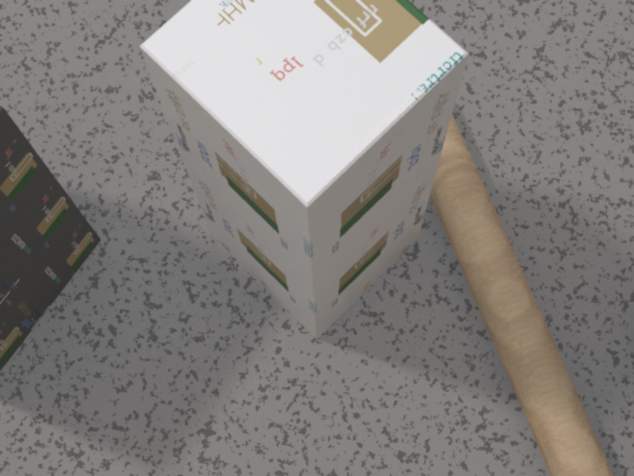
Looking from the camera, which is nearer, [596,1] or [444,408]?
[444,408]

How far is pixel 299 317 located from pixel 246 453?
0.209ft

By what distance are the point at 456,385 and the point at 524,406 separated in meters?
0.034

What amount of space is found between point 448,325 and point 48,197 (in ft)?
0.612

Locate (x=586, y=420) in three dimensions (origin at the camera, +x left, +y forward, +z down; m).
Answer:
(-0.114, 0.481, 0.077)

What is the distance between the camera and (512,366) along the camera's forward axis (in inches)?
19.23

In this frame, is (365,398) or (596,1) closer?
(365,398)

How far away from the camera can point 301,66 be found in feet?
1.073

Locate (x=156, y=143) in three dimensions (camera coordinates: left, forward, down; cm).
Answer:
(7.6, 53.9, -4.5)

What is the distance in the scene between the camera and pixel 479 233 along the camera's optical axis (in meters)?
0.498

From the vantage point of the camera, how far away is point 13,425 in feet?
1.654

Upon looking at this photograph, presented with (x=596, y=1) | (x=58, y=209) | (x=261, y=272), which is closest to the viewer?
(x=58, y=209)

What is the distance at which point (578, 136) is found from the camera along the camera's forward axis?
53.7 centimetres

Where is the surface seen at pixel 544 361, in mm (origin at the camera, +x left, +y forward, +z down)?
(-97, 483, 52)

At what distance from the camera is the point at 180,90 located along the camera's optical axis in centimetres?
33.2

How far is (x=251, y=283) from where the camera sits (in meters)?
0.520

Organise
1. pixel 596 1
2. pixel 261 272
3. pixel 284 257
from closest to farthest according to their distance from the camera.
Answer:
pixel 284 257, pixel 261 272, pixel 596 1

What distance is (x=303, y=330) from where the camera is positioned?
0.514 m

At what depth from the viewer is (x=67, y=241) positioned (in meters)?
0.489

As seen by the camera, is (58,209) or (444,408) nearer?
(58,209)

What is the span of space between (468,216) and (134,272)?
15.4 centimetres

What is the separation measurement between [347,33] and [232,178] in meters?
0.070

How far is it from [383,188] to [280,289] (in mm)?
117
